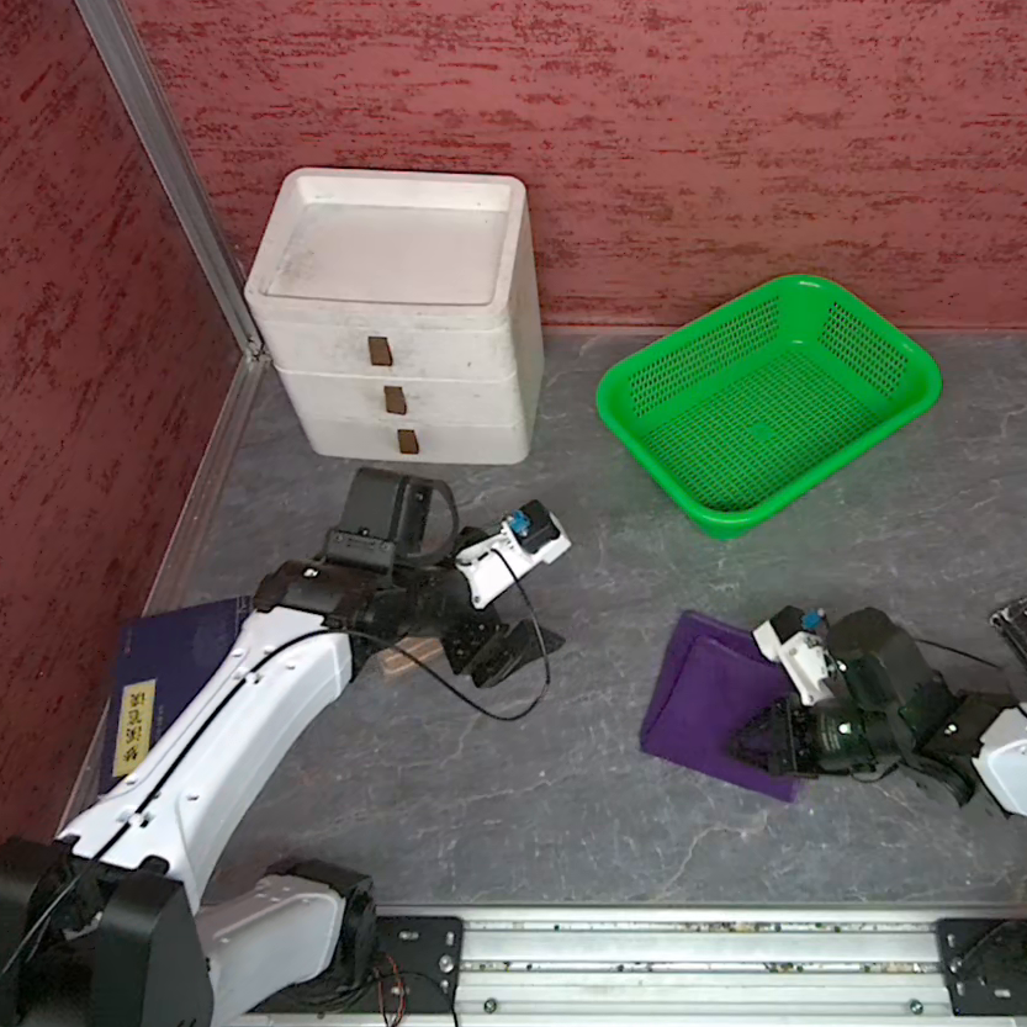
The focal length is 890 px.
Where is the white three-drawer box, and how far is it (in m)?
(401, 313), 0.903 m
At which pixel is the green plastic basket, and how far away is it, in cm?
(729, 412), 114.1 cm
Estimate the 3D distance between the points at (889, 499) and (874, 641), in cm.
39.9
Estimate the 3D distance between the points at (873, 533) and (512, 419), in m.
0.44
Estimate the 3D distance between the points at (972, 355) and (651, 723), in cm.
67.8
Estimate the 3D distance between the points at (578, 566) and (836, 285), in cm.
49.3
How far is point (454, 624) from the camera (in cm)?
71.7
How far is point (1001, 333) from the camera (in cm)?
124.5
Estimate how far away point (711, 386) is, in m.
1.16
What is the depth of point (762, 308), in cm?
116.0
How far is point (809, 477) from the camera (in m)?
0.97
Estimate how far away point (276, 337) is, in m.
0.94
